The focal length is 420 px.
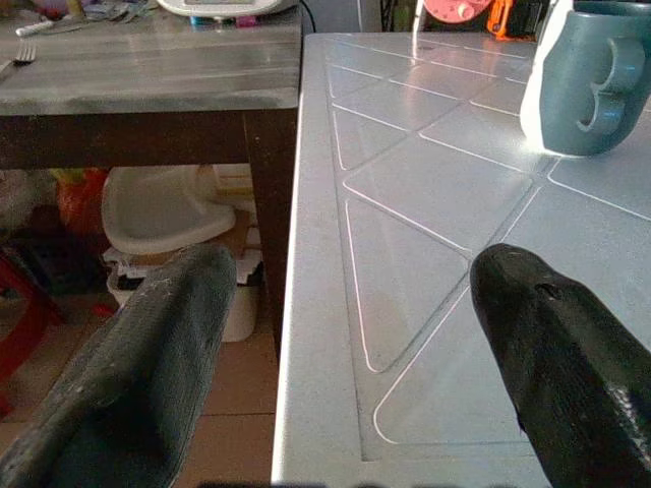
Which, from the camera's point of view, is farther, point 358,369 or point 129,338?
point 358,369

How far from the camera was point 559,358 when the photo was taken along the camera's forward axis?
2.66 inches

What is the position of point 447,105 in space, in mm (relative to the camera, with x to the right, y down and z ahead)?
(113, -132, 394)

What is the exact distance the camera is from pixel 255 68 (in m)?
0.49

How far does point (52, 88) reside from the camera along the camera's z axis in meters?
0.44

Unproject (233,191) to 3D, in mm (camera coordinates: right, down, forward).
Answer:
(-236, -124, 1002)

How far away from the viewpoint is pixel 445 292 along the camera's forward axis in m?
0.19

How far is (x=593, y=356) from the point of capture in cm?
6.2

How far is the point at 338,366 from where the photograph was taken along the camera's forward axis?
15.7 cm

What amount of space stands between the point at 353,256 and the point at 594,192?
6.72 inches

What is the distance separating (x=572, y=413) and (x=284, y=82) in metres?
0.44

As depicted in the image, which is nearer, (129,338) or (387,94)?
(129,338)

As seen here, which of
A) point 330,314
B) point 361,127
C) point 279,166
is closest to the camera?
point 330,314

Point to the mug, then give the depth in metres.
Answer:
(595, 82), 0.258 metres

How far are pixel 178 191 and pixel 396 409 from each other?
0.99m

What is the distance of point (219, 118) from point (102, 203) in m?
0.68

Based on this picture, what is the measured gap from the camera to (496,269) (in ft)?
0.30

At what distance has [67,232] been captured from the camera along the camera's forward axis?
3.434 feet
